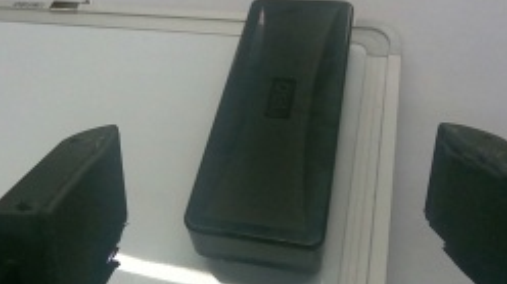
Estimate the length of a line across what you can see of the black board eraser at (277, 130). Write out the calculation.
True size ≈ 4.7 cm
Edge pixels: (216, 122), (335, 138)
Apparent size = sqrt((335 - 216)^2 + (138 - 122)^2) = 120 px
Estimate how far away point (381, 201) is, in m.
0.185
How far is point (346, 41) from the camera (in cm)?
19.6
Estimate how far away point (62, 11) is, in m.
0.272
